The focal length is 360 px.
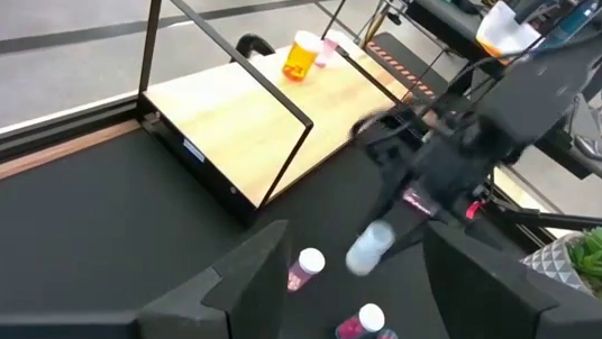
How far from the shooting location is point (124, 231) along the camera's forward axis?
37.6 centimetres

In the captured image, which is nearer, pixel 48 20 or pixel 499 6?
pixel 499 6

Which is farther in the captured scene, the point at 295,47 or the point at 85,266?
the point at 295,47

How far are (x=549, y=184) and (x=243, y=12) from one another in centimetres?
253.0

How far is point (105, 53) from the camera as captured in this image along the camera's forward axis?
169.3 cm

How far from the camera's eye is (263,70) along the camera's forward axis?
22.51 inches

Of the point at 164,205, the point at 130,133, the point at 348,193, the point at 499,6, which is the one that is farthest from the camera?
the point at 499,6

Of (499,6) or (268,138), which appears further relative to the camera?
(499,6)

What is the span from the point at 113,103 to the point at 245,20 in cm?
207.7

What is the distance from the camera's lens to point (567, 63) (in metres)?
0.300

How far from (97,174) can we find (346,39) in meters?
0.646

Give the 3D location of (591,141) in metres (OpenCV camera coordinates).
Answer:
(0.813, -0.078, 0.956)

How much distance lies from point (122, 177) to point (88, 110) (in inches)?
3.55

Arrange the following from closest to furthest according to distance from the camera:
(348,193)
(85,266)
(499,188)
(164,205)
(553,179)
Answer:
(85,266), (164,205), (348,193), (499,188), (553,179)

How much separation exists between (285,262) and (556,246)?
0.545 m

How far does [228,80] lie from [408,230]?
1.069ft

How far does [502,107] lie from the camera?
299 millimetres

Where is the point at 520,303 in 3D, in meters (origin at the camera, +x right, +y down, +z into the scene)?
(0.037, 0.023, 0.059)

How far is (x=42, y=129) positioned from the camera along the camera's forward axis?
39.2 cm

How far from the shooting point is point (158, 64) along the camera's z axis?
70.17 inches

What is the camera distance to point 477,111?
0.311 meters

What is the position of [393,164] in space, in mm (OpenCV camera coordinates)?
(98, -5, 377)

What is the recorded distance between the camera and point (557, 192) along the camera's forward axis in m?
2.588
